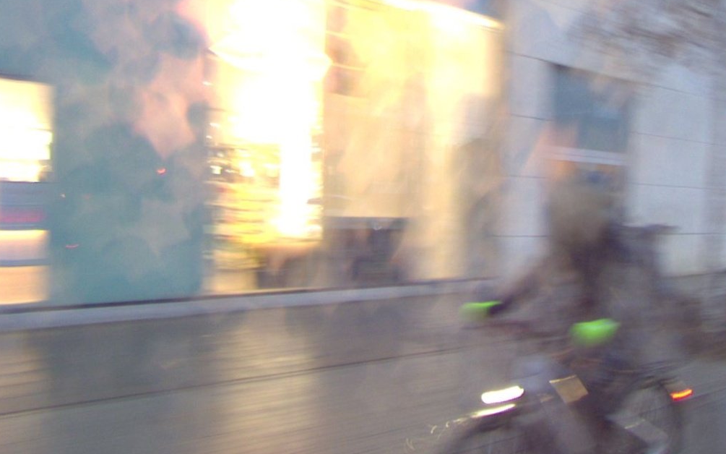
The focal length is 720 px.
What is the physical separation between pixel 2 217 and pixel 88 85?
59.8 inches

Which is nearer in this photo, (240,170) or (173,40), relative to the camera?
(173,40)

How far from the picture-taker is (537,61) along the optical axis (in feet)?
36.6

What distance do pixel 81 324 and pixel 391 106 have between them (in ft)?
26.4

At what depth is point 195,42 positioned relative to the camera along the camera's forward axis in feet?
26.8

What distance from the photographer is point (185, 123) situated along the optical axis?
8.13 m

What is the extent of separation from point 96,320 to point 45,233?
100 centimetres

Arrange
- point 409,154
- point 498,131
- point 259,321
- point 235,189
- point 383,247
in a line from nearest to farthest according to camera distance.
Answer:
point 259,321 < point 235,189 < point 409,154 < point 498,131 < point 383,247

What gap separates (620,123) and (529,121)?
2.65 m

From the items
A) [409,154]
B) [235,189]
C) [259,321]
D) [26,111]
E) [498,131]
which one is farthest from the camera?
[498,131]

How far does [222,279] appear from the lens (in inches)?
333

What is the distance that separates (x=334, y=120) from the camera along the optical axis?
30.3 ft

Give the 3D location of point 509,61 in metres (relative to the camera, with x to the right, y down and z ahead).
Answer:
(2.28, -2.46, 10.93)

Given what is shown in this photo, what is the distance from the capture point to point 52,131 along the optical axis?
7.34 m

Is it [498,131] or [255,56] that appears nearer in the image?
[255,56]

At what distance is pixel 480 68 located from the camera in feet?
36.3

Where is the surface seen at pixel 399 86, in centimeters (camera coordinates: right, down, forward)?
(71, -253, 1335)

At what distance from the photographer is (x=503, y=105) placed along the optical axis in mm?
11021

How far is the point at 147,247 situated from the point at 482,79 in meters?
5.86

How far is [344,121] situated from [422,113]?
132 cm

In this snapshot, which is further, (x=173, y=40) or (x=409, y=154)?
(x=409, y=154)

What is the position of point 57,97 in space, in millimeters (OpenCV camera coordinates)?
(-3039, -1257, 7354)

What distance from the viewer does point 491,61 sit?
1122 cm
